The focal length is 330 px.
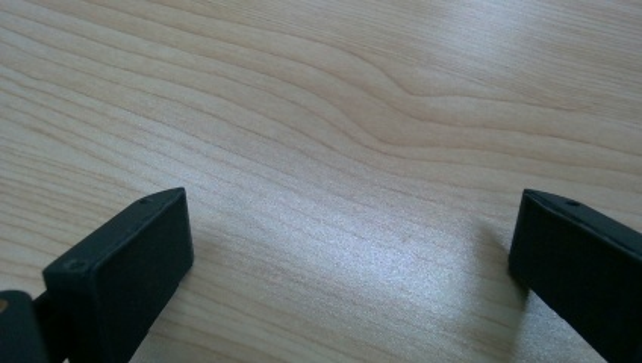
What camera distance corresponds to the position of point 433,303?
0.098 metres

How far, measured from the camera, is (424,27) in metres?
0.148

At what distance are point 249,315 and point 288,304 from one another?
0.039 ft

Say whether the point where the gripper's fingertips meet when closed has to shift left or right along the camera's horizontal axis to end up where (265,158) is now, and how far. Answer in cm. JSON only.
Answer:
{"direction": "left", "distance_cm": 2.9}

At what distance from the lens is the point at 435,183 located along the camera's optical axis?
0.115 metres

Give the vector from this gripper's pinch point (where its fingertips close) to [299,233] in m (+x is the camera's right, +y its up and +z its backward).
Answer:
(-0.016, -0.009, 0.005)

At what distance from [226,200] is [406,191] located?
6.2 cm

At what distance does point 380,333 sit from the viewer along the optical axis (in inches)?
3.72

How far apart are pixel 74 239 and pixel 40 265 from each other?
12mm

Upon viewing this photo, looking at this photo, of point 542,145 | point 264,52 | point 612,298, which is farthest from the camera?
point 264,52

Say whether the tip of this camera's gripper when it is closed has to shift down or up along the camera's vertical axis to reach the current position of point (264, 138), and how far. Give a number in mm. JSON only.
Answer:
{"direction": "up", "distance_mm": 25}

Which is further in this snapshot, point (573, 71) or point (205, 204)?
point (573, 71)

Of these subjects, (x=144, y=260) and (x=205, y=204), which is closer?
(x=144, y=260)

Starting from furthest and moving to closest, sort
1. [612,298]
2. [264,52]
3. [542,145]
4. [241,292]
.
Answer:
[264,52] > [542,145] > [241,292] > [612,298]

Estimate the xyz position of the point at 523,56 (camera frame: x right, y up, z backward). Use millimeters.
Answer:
(88, 54, -141)

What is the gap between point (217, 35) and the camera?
14.7 cm

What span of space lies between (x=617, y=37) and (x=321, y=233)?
15.9 cm

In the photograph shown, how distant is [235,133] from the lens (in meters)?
0.125

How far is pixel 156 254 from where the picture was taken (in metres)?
0.073

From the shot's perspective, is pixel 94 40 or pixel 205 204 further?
pixel 94 40

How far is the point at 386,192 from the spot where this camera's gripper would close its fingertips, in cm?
1.5

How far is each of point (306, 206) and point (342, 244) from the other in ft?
0.058

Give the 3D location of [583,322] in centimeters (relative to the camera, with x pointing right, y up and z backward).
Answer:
(5.6, -3.0, -6.9)

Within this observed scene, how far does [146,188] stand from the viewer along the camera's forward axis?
4.52 inches

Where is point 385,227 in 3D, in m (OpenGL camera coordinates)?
(0.022, -0.015, -0.108)

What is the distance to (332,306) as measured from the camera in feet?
0.321

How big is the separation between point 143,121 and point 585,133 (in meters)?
0.169
